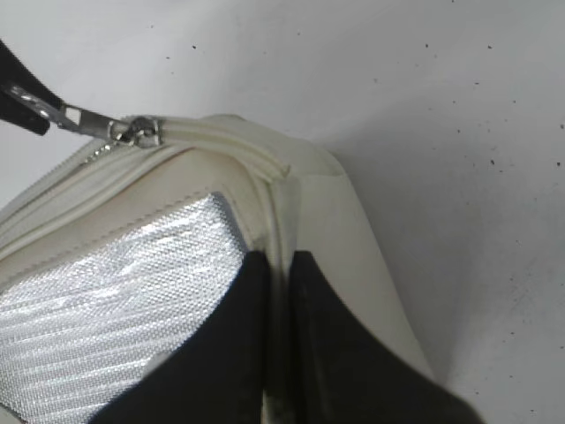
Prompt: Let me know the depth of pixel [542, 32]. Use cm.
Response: 22.3

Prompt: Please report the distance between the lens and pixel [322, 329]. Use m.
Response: 0.080

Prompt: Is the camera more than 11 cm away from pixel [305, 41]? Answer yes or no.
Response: Yes

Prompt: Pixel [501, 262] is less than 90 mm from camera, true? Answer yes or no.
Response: No

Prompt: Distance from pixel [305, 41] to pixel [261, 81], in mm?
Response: 34

